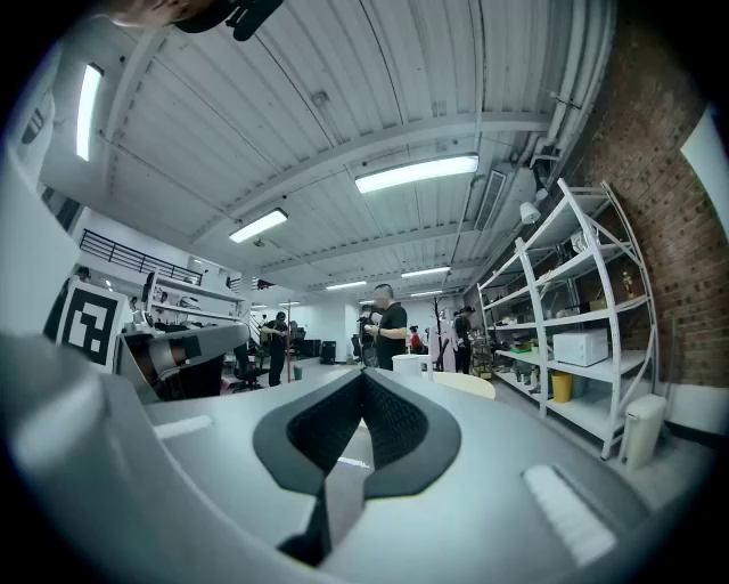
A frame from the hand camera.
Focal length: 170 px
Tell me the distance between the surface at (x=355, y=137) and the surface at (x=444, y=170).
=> 3 feet
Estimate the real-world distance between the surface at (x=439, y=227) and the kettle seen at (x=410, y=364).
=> 10 feet
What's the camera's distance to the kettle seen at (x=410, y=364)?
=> 2 feet
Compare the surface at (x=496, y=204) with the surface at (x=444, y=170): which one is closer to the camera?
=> The surface at (x=444, y=170)
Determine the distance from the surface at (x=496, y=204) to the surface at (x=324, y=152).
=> 8 feet
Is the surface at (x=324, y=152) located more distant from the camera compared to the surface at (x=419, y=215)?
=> Nope
